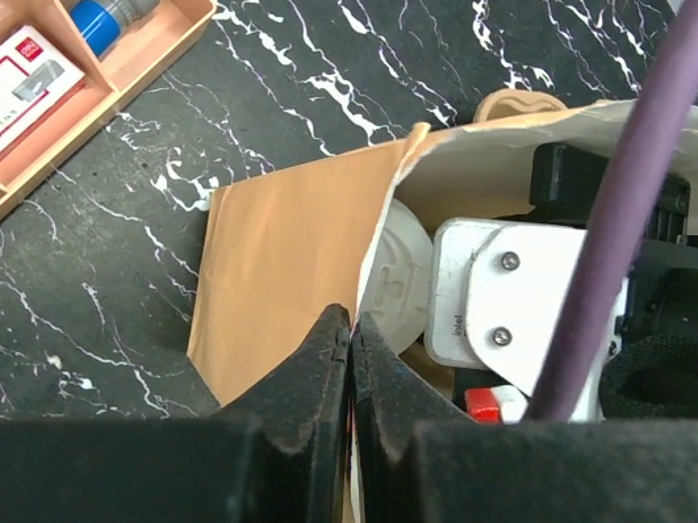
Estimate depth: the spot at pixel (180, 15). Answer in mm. 368 mm
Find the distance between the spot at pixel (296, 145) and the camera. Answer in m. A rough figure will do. 0.41 m
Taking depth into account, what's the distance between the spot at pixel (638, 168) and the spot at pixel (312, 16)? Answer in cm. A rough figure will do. 39 cm
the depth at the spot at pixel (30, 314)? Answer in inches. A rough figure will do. 13 in
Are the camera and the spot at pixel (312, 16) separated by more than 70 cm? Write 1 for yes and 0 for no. 0
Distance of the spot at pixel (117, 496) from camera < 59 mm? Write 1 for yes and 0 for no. 1
